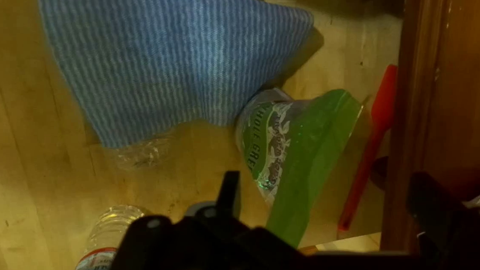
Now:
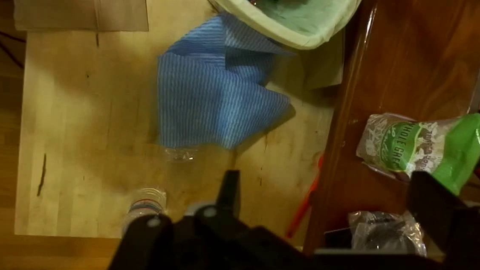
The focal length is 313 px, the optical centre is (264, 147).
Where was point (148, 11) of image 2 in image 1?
out of view
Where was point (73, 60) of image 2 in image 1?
out of view
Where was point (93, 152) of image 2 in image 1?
[5, 180]
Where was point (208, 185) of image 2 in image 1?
[208, 186]
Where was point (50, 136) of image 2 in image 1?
out of view
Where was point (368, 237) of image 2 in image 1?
out of view
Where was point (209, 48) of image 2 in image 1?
out of view
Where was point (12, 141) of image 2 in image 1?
out of view
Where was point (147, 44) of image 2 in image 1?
out of view
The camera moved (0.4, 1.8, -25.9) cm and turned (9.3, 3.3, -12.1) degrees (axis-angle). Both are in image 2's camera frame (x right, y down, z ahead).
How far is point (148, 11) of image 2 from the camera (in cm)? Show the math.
Same point in image 1: out of view, so can't triangulate
Estimated depth ≈ 56.5 cm
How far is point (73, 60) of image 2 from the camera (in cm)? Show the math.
Same point in image 1: out of view, so can't triangulate
Estimated depth ≈ 54.9 cm
